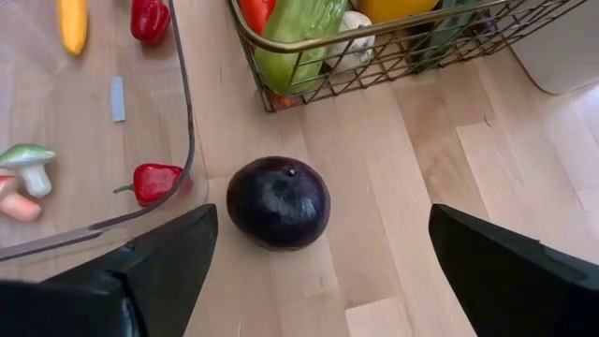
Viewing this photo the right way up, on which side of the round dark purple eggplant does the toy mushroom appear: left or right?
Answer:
Left.
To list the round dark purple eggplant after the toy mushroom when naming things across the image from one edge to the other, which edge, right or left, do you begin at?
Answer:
Left.
